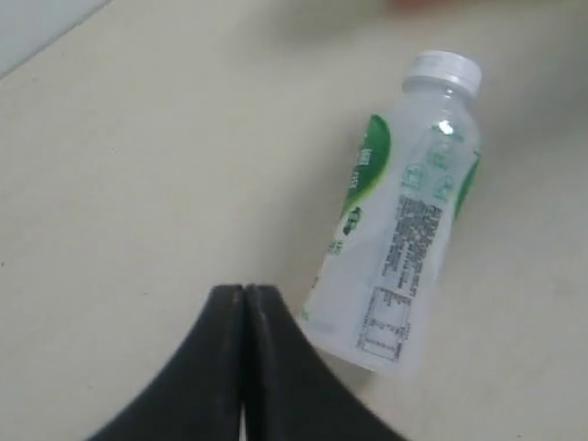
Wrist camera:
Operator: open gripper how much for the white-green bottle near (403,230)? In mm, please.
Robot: 55
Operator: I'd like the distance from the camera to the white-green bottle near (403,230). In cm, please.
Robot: 28.7
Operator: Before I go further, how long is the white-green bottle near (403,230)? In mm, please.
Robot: 174
